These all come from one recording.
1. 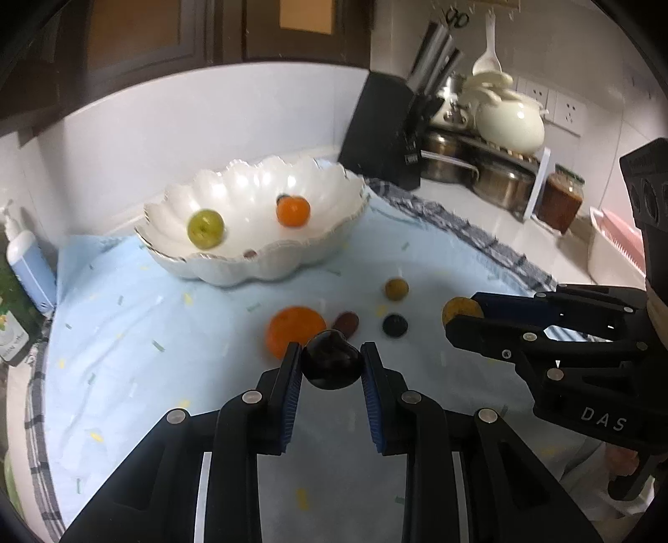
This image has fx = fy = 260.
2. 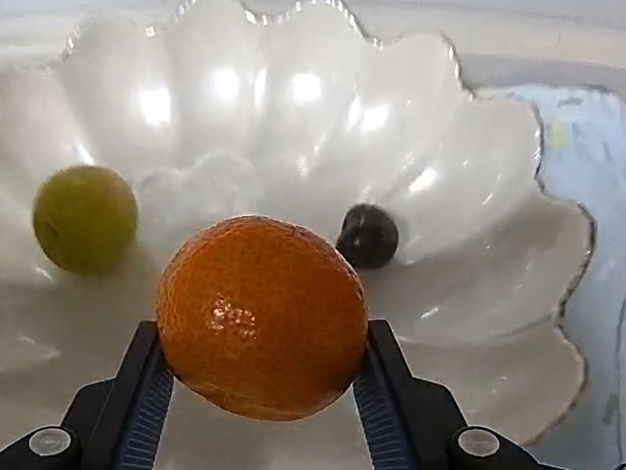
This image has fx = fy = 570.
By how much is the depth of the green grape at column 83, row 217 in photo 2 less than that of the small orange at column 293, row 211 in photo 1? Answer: 3.4 inches
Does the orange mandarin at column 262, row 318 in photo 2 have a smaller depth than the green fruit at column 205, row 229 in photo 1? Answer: yes
